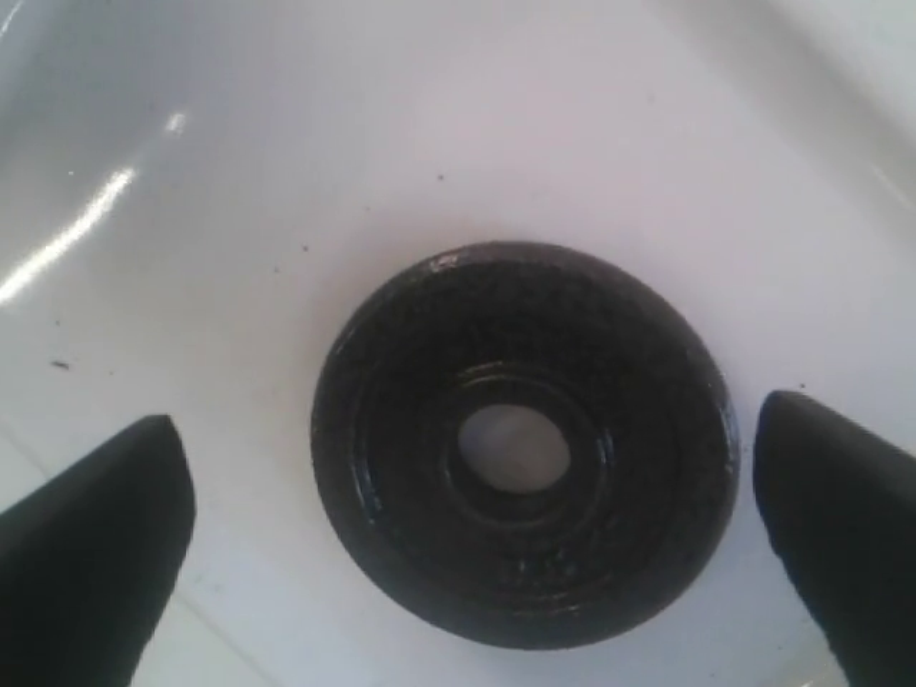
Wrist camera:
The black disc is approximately 8.8 cm in width.
